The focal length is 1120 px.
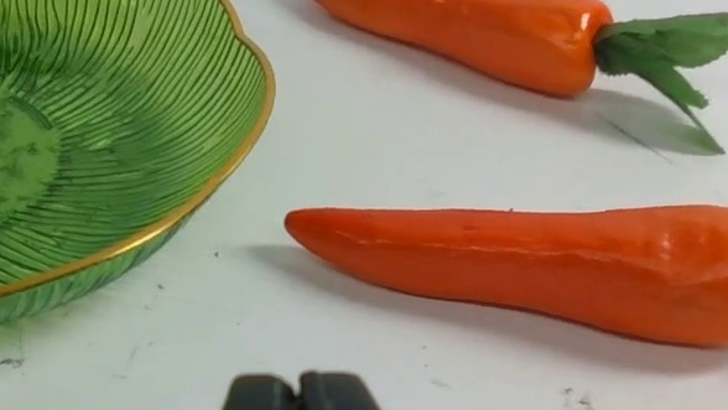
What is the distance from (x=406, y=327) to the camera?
13.80 inches

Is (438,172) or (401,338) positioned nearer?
(401,338)

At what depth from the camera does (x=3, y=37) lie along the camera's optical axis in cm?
44.4

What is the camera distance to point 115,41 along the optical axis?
44.3 cm

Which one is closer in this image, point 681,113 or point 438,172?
point 438,172

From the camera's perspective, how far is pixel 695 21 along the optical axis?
1.475ft

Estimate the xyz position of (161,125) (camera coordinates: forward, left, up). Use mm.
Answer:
(409, 75, 29)

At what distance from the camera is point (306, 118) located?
1.446ft

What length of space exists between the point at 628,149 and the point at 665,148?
15 millimetres

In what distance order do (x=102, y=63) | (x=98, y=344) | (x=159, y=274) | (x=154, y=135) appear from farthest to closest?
(x=102, y=63), (x=154, y=135), (x=159, y=274), (x=98, y=344)

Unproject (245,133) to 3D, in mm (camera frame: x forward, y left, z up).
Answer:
(360, 38, 23)

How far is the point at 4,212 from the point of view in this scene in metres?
0.369

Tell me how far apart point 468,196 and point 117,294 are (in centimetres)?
13.6

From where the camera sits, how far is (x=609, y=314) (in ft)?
1.145

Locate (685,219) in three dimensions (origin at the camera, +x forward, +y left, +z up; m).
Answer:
(0.345, -0.095, -0.004)

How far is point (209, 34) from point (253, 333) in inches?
5.22

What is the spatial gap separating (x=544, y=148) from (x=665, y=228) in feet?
0.351

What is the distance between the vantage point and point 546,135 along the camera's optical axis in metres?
0.452

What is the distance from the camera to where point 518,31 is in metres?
0.458

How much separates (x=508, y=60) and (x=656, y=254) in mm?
150

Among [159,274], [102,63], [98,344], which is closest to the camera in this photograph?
[98,344]

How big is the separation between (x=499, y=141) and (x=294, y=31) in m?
0.112

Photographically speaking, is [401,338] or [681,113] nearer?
[401,338]
